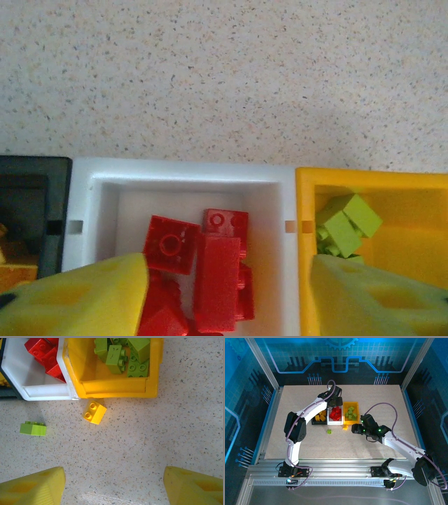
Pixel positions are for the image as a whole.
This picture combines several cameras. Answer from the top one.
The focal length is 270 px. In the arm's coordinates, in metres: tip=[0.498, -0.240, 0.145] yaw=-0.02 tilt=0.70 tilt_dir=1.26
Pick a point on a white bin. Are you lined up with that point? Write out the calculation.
White bin: at (182, 170)
Going straight down, the gripper lands at: (200, 247)
Gap right in the image: about -0.014 m
Gap up in the image: about 0.043 m
Image right, in the arm's axes = (cos(yaw), sin(yaw)) = (cos(-0.02), sin(-0.02)) = (1.000, -0.020)
Image up, in the arm's axes = (-sin(yaw), cos(yaw)) = (0.020, 1.000)
Move = gap right * image right + gap up * image up = -0.014 * (1.000, -0.020) + 0.043 * (0.020, 1.000) = (-0.013, 0.043) m
Goal = tip + move = (0.498, -0.240) + (-0.013, 0.043) = (0.485, -0.197) m
Distance to move = sqrt((-0.013)^2 + 0.043^2) = 0.045 m
Lined up (within 0.02 m)? 0.045 >= 0.02, so no
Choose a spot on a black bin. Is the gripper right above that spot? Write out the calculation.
Black bin: at (32, 171)
Going straight down, the gripper lands at: (200, 247)
Gap right in the image: about -0.086 m
Gap up in the image: about 0.038 m
Image right, in the arm's axes = (cos(yaw), sin(yaw)) = (cos(-0.02), sin(-0.02)) = (1.000, -0.020)
Image up, in the arm's axes = (-sin(yaw), cos(yaw)) = (0.020, 1.000)
Move = gap right * image right + gap up * image up = -0.086 * (1.000, -0.020) + 0.038 * (0.020, 1.000) = (-0.085, 0.040) m
Goal = tip + move = (0.498, -0.240) + (-0.085, 0.040) = (0.413, -0.200) m
Distance to move = sqrt((-0.085)^2 + 0.040^2) = 0.094 m
Lined up (within 0.02 m)? 0.094 >= 0.02, so no
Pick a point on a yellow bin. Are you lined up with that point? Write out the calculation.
Yellow bin: at (371, 180)
Going straight down, the gripper lands at: (200, 247)
Gap right in the image: about 0.103 m
Gap up in the image: about 0.041 m
Image right, in the arm's axes = (cos(yaw), sin(yaw)) = (cos(-0.02), sin(-0.02)) = (1.000, -0.020)
Image up, in the arm's axes = (-sin(yaw), cos(yaw)) = (0.020, 1.000)
Move = gap right * image right + gap up * image up = 0.103 * (1.000, -0.020) + 0.041 * (0.020, 1.000) = (0.104, 0.039) m
Goal = tip + move = (0.498, -0.240) + (0.104, 0.039) = (0.602, -0.201) m
Distance to move = sqrt(0.104^2 + 0.039^2) = 0.111 m
Lined up (within 0.02 m)? 0.111 >= 0.02, so no
